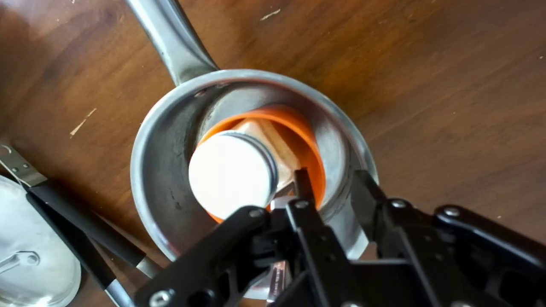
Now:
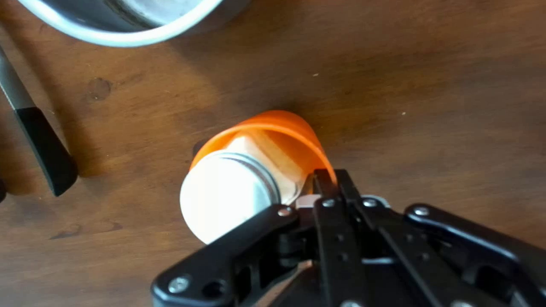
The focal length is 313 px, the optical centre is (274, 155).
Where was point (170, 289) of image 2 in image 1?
on the gripper
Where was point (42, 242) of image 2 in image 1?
out of view
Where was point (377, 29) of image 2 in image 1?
[452, 166]
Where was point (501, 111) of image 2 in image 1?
out of view
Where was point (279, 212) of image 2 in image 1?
on the gripper
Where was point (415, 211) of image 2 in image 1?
on the gripper
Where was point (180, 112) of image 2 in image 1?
hidden
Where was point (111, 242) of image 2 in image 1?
out of view
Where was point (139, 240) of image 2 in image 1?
out of view
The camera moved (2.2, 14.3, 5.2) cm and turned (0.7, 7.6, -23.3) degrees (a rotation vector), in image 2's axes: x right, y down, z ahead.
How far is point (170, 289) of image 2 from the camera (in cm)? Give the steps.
Same point in image 1: it moves with the camera, so can't triangulate
Estimated depth ≈ 8.3 cm
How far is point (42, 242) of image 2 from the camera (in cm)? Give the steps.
Same point in image 1: out of view, so can't triangulate
Estimated depth ≈ 30.7 cm
